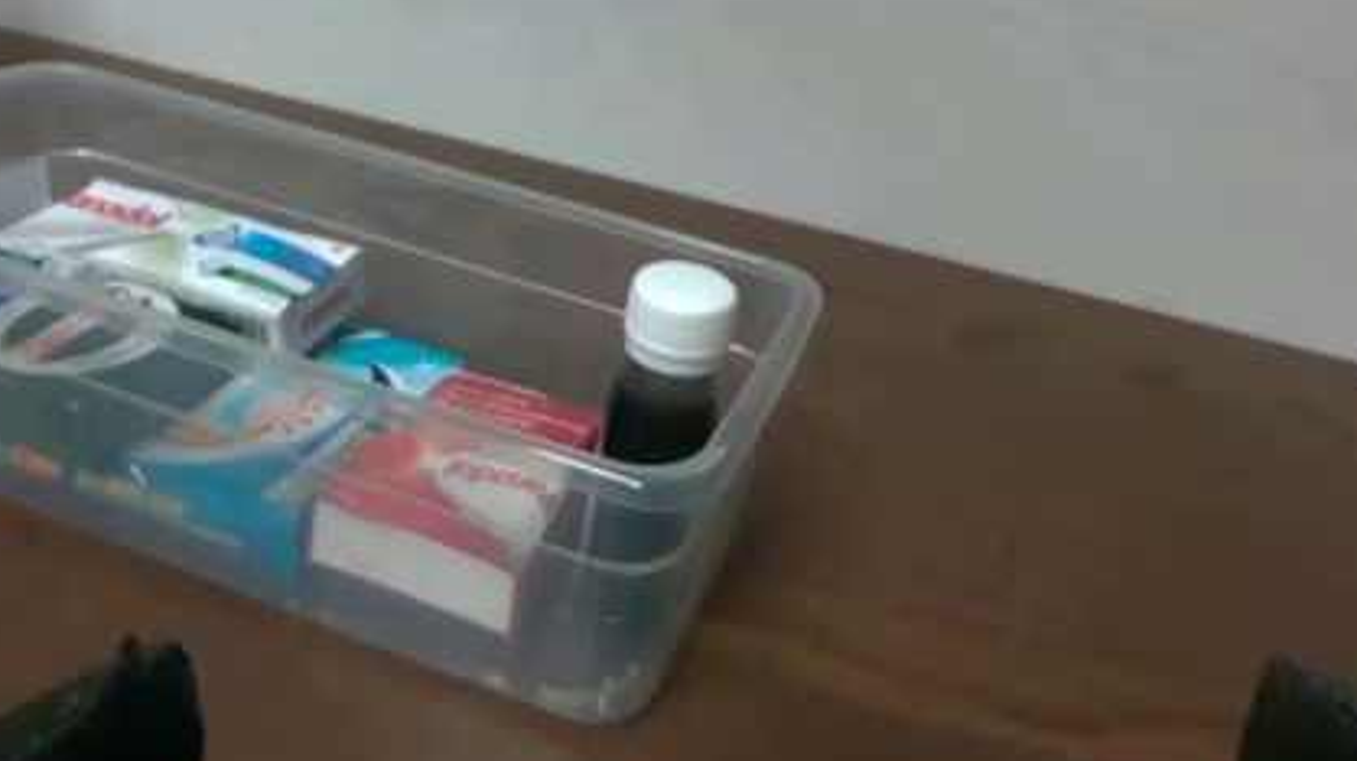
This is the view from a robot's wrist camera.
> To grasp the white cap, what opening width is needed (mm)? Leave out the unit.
27
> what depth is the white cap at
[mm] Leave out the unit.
281
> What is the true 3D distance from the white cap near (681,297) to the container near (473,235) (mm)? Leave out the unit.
121
